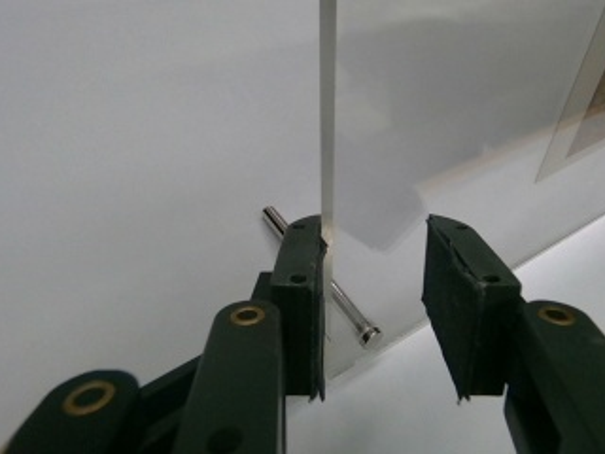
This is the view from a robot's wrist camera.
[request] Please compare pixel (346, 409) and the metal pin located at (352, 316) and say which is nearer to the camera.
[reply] metal pin located at (352, 316)
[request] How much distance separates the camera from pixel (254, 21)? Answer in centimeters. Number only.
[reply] 25.2
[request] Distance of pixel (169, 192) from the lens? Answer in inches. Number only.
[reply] 6.8
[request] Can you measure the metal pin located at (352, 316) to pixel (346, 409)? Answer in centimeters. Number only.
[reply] 5.0
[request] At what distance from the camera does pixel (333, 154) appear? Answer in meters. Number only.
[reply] 0.061
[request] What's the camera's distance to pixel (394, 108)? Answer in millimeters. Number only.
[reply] 62
